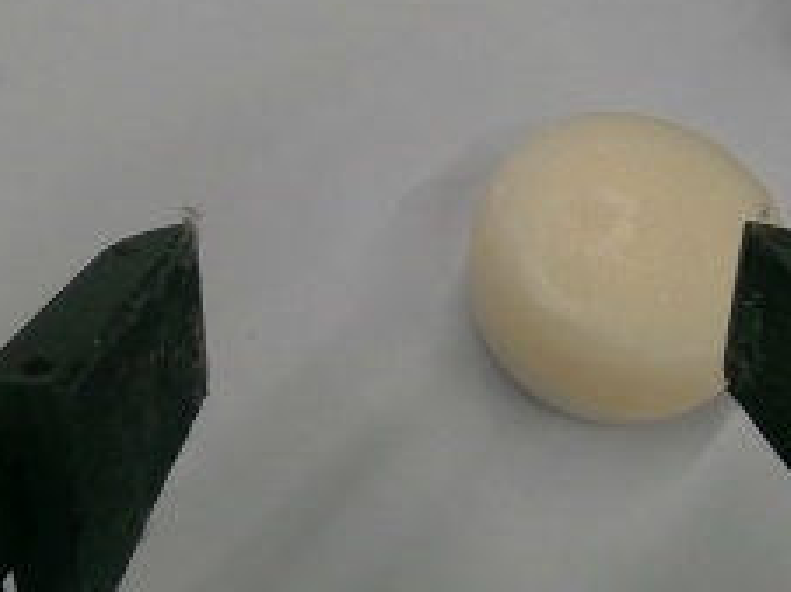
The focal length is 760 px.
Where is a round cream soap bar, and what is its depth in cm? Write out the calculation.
Position in the image: (621, 201)
Edge pixels: (566, 408), (656, 121)
Span in pixels = √((656 − 566)² + (408 − 121)²) = 301 px
Actual span ≈ 6.6 cm
Distance = focal length × actual span ÷ span in pixels = 760 × 6.6 ÷ 301 = 16.7 cm
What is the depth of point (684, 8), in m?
0.243
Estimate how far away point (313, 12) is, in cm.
23.6
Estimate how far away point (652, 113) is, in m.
0.218
